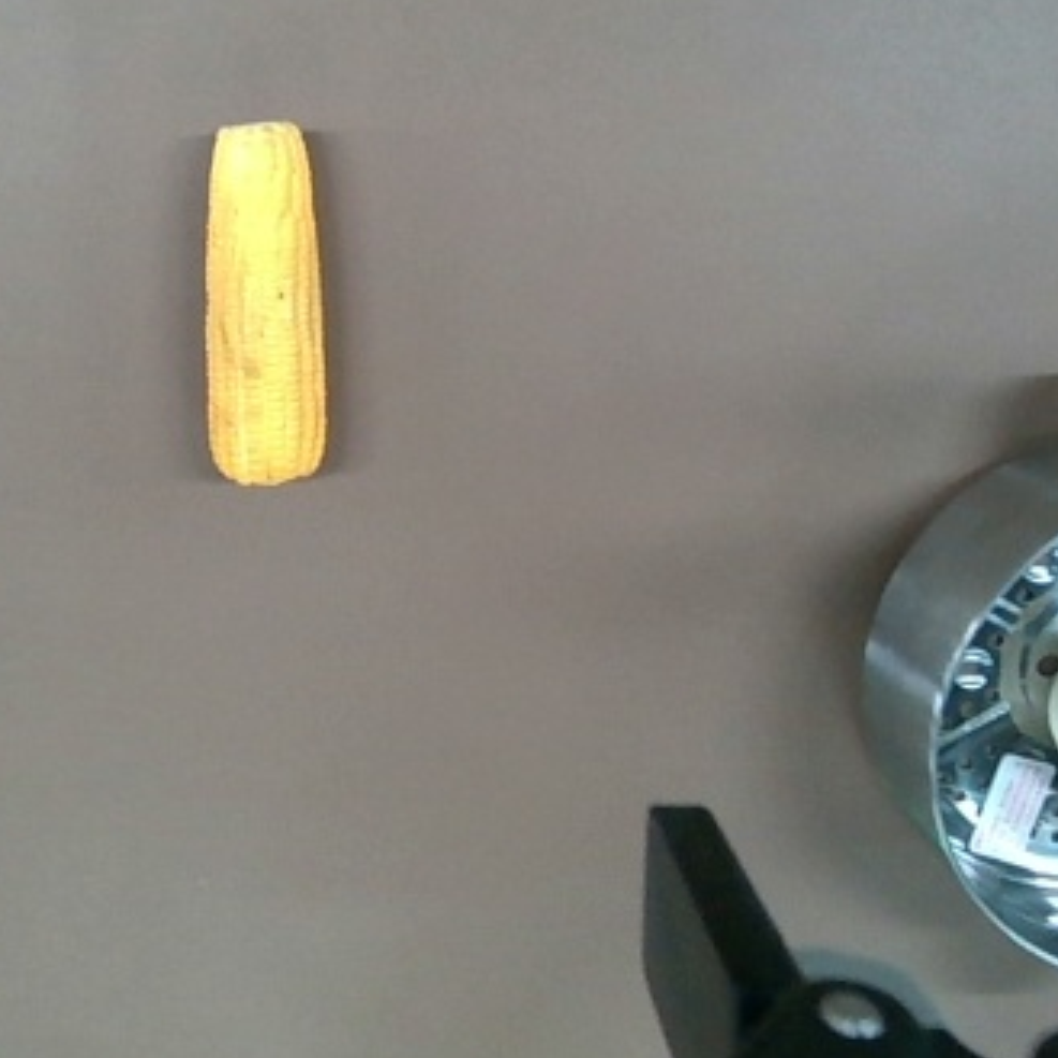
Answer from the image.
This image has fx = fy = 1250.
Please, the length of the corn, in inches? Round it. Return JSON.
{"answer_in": 6}
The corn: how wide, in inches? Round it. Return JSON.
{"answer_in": 2}
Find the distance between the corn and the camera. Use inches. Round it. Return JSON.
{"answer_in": 21}
